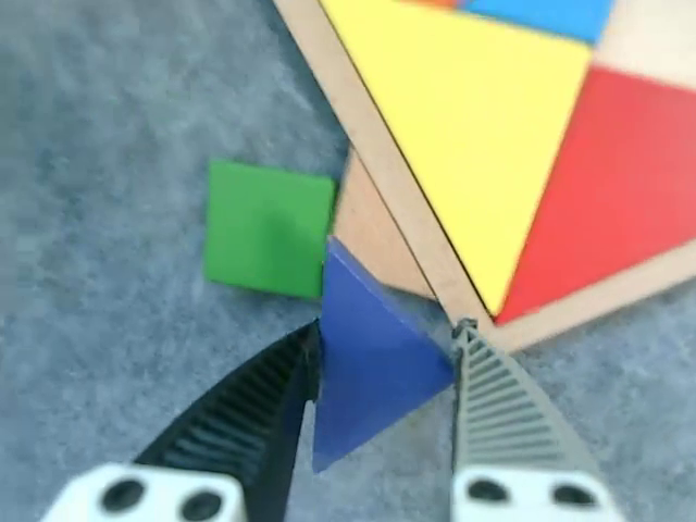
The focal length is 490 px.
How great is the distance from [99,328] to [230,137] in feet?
0.269

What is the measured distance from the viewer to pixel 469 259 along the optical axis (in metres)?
0.131

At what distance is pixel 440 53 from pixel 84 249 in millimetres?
126

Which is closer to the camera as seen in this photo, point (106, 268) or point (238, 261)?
point (238, 261)

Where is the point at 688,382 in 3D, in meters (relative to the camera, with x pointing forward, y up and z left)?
(0.138, -0.034, -0.096)

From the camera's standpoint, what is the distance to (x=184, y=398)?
170 millimetres

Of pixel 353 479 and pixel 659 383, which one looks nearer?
pixel 659 383

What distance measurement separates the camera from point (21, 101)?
152mm

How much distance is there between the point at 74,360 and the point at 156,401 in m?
0.033

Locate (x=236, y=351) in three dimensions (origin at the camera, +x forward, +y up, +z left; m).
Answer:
(0.162, -0.030, 0.036)

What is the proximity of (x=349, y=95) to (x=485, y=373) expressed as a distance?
75 millimetres

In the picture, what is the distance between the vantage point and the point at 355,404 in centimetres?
12.8

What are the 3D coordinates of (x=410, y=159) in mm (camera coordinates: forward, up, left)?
(127, 26, -16)

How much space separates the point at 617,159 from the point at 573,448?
72 mm

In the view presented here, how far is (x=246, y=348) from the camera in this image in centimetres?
16.1

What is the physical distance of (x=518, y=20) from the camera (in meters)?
0.113

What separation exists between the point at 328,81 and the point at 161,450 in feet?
0.303

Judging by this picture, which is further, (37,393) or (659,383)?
(37,393)

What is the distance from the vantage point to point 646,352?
138 millimetres

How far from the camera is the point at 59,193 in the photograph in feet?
0.520

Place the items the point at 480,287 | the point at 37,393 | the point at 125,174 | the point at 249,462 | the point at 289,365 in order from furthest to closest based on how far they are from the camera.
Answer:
1. the point at 37,393
2. the point at 125,174
3. the point at 480,287
4. the point at 289,365
5. the point at 249,462

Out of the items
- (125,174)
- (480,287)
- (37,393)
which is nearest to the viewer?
(480,287)

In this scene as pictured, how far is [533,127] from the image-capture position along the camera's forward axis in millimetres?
119
